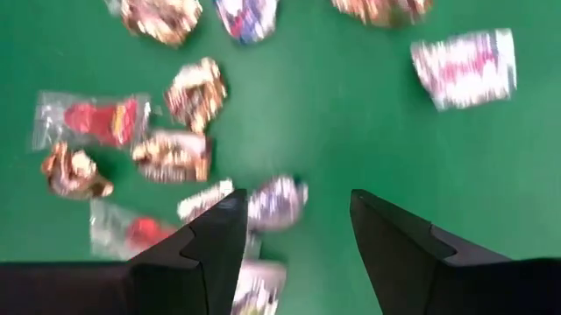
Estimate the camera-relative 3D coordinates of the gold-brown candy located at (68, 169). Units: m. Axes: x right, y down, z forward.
[-0.126, 0.007, 0.169]

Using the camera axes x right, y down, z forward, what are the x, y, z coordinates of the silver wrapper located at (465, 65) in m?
[0.103, -0.051, 0.158]

